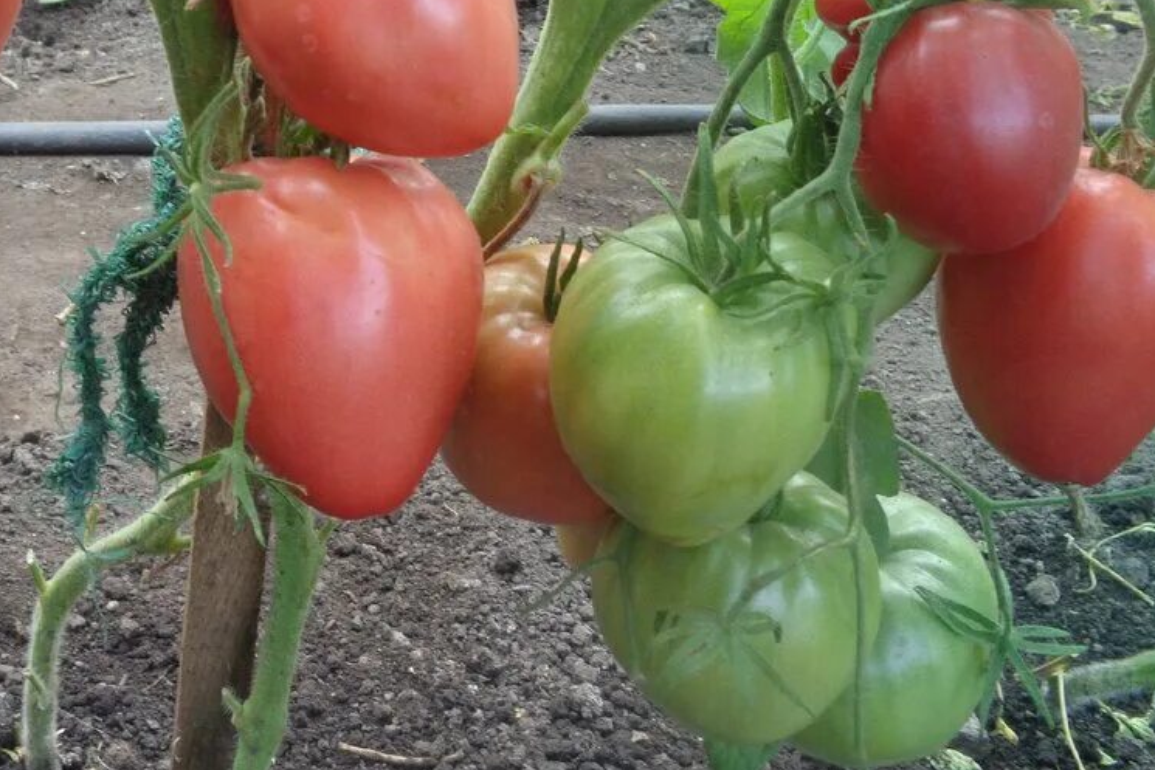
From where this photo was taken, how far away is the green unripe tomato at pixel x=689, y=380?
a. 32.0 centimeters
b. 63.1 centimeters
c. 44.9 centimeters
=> c
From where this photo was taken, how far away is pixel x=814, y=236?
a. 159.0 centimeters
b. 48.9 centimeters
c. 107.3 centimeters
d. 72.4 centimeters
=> b
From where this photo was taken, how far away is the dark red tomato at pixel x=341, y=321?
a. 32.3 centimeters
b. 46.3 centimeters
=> b
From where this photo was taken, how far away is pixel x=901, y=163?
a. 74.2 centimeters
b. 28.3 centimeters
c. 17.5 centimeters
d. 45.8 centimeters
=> d
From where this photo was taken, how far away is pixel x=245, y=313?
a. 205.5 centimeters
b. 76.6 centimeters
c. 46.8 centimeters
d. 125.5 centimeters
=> c
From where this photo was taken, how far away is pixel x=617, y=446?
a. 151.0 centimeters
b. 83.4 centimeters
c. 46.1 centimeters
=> c
